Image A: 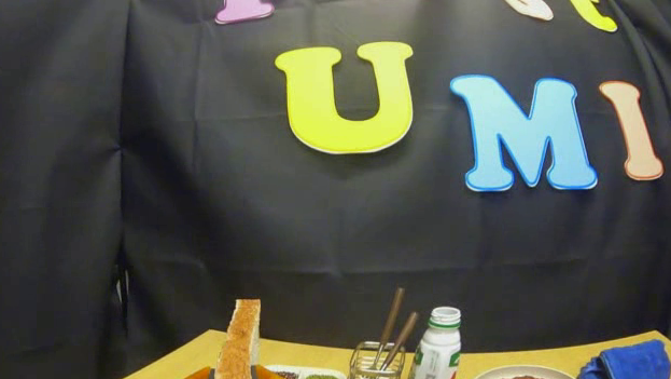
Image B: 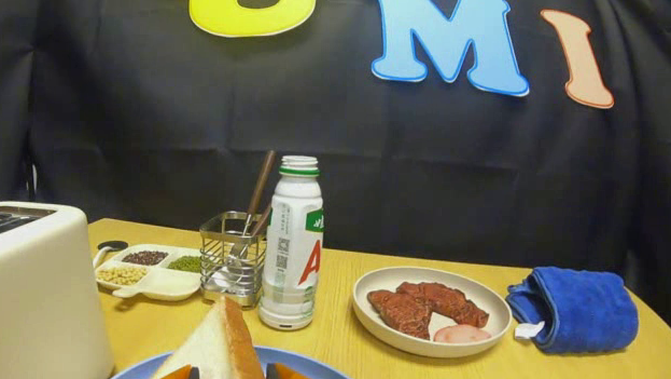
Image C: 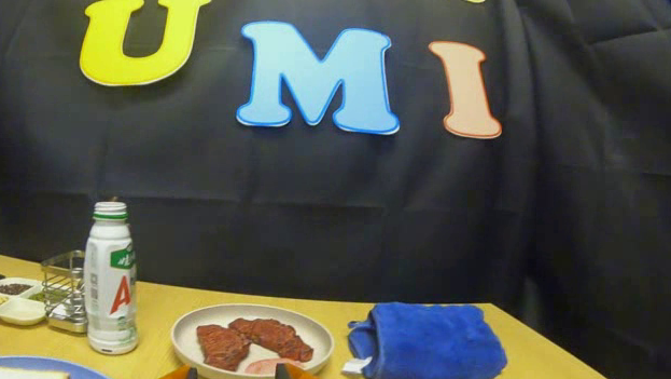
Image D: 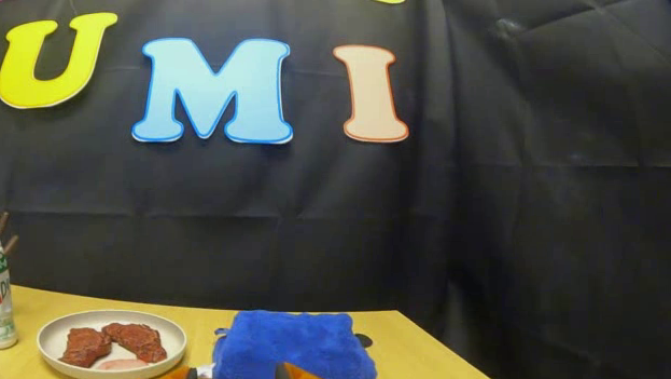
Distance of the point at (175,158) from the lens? The photo places the point at (175,158) at a depth of 68 centimeters.
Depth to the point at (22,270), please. Along the camera's viewing axis, the point at (22,270) is 52 centimeters out.
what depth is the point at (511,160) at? From where the picture was taken, the point at (511,160) is about 72 centimeters away.
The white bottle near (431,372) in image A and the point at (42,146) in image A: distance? The vector from the white bottle near (431,372) in image A to the point at (42,146) in image A has a length of 87 centimeters.
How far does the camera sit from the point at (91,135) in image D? The z-distance from the camera to the point at (91,135) in image D is 61 centimeters.
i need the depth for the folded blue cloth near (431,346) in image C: As far as I can tell, the folded blue cloth near (431,346) in image C is 36 centimeters from the camera.
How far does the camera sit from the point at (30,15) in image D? The range from the camera to the point at (30,15) in image D is 56 centimeters.
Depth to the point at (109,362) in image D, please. The camera sees the point at (109,362) in image D at a depth of 31 centimeters.
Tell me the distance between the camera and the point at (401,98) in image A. The point at (401,98) in image A lies at roughly 76 centimeters from the camera.
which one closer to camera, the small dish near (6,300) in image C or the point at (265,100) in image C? Comparing the small dish near (6,300) in image C and the point at (265,100) in image C, the smaller distance from the camera belongs to the small dish near (6,300) in image C.
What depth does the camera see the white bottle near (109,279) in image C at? Relative to the camera, the white bottle near (109,279) in image C sits at a depth of 31 centimeters.
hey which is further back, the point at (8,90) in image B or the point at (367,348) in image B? Of the point at (8,90) in image B and the point at (367,348) in image B, the one sitting further away is the point at (8,90) in image B.
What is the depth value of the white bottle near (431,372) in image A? The z-distance from the camera to the white bottle near (431,372) in image A is 36 centimeters.
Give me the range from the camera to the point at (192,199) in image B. The z-distance from the camera to the point at (192,199) in image B is 69 centimeters.
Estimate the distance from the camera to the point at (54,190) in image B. From where the picture was taken, the point at (54,190) in image B is about 68 centimeters away.
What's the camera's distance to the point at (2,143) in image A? Relative to the camera, the point at (2,143) in image A sits at a depth of 47 centimeters.
